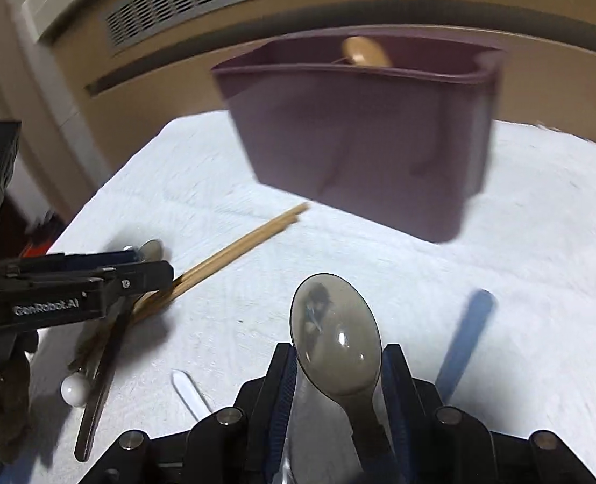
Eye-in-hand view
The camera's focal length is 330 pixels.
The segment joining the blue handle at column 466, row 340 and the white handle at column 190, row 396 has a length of 14.7 centimeters.
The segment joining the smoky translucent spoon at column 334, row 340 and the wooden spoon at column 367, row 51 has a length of 17.6 centimeters.
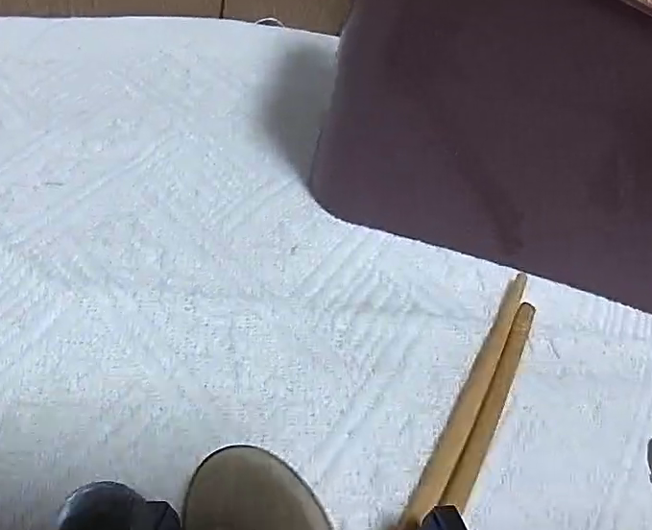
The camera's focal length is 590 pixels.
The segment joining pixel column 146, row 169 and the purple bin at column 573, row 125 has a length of 13.3 centimeters.
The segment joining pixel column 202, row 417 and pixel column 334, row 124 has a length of 9.1 centimeters.
